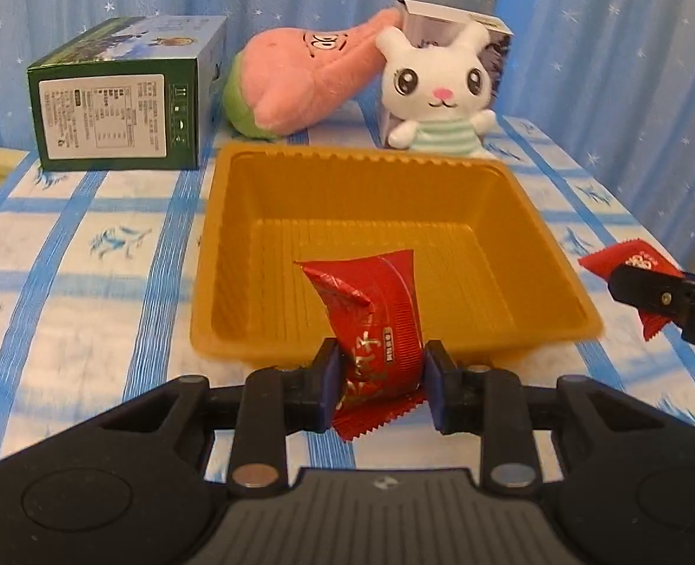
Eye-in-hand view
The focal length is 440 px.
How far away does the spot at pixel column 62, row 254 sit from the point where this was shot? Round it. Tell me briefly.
Approximately 0.34 m.
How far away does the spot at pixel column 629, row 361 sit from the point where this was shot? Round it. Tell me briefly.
Approximately 0.33 m.
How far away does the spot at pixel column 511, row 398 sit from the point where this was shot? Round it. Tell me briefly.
Approximately 0.09 m.
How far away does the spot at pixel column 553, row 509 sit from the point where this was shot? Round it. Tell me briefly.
Approximately 0.05 m.
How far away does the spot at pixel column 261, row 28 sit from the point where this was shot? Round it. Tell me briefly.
Approximately 0.67 m.
